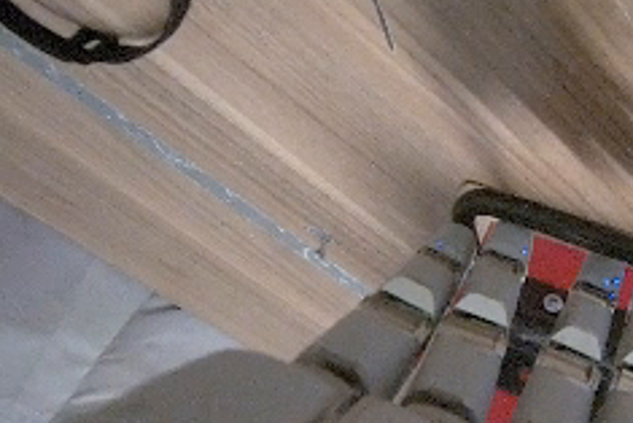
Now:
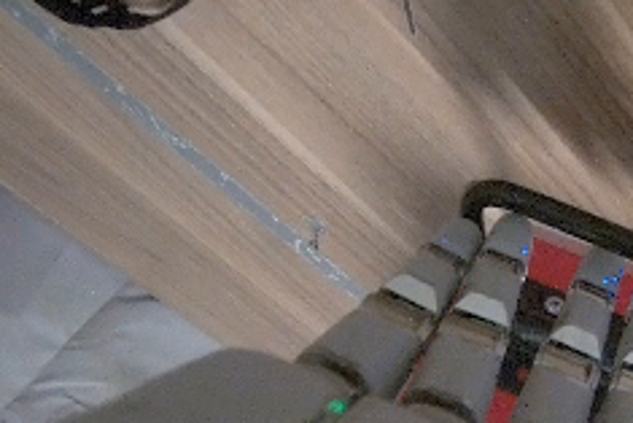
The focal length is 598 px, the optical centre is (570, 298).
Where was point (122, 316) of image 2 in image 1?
[149, 328]
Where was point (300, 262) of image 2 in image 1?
[310, 269]
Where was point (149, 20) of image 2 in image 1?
[139, 51]
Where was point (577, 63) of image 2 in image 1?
[554, 67]
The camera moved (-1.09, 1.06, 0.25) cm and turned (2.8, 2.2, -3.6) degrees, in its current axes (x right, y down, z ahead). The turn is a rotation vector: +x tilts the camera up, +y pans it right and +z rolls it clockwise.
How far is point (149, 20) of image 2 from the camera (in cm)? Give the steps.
Same point in image 1: (139, 51)
Lens distortion: small, but non-square pixels can throw off triangulation
Depth by eye ≈ 24.3 cm
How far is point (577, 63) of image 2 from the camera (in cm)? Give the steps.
Same point in image 1: (554, 67)
Lens distortion: small, but non-square pixels can throw off triangulation
Depth by eye ≈ 19.5 cm
